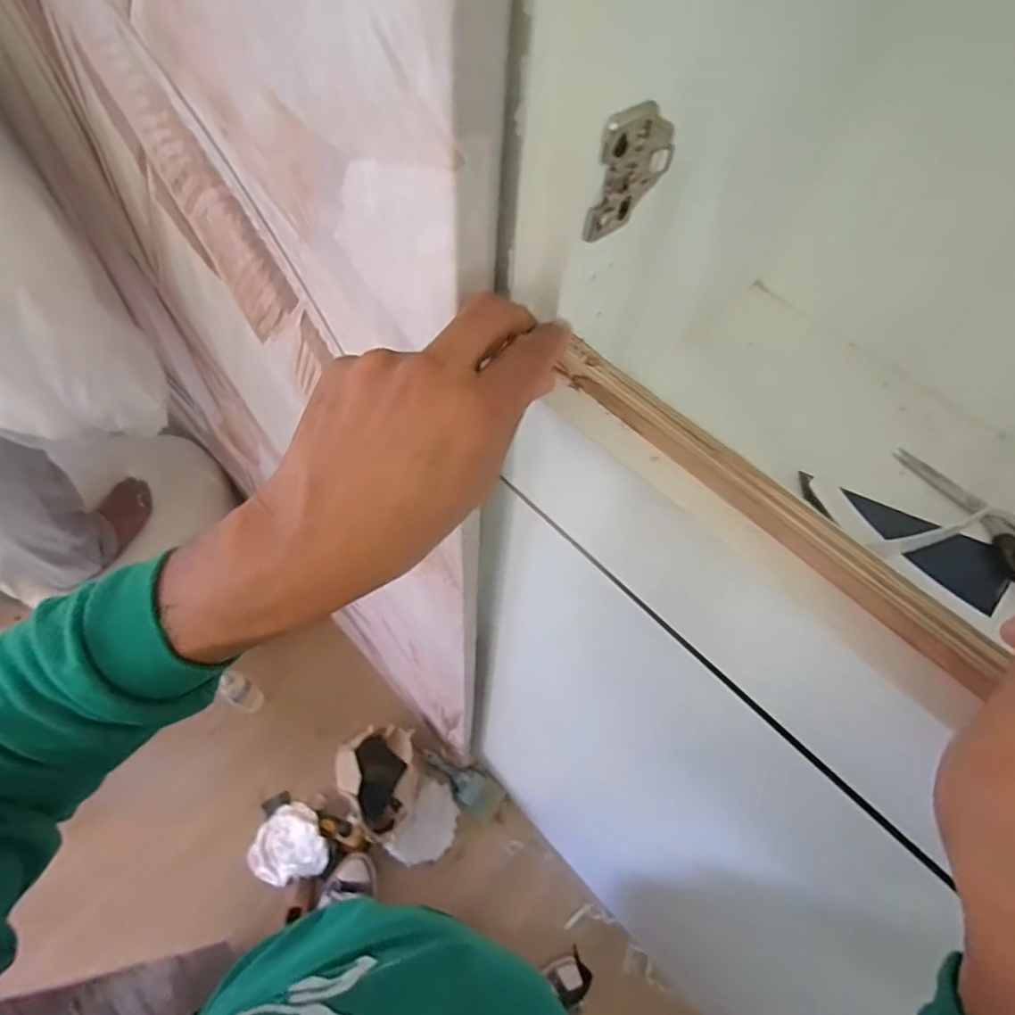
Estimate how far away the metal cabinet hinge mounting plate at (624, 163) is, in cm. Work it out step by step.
Edge pixels: (654, 101), (589, 243)
Actual span parallel to the image plane ≈ 7.0 cm
Span in pixels = √((654 − 589)² + (243 − 101)²) = 156 px
Focal length ≈ 590 px
Depth = focal length × actual span ÷ span in pixels = 590 × 7.0 ÷ 156 = 26.5 cm
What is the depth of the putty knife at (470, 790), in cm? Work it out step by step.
Edge pixels: (426, 748), (490, 820)
Actual span parallel to the image plane ≈ 23.3 cm
Span in pixels = √((490 − 426)² + (820 − 748)²) = 96 px
Depth = focal length × actual span ÷ span in pixels = 590 × 23.3 ÷ 96 = 143.2 cm
